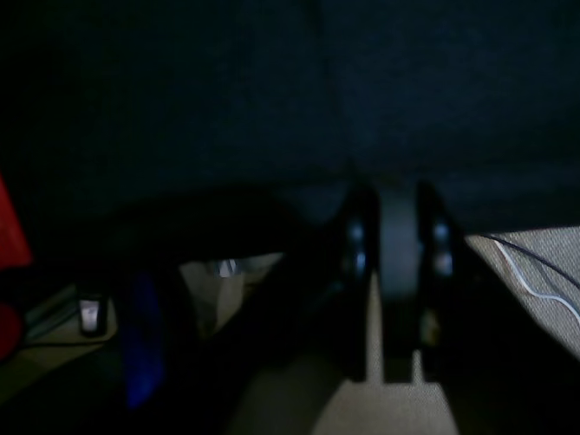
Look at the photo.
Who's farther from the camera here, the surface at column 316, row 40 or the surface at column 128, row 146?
The surface at column 128, row 146

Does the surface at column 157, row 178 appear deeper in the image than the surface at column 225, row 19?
Yes

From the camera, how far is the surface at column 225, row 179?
Approximately 18.0 cm

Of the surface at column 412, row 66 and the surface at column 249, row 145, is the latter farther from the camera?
Yes

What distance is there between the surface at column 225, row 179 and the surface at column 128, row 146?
Approximately 3.8 cm

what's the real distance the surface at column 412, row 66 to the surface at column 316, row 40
Approximately 3.1 cm

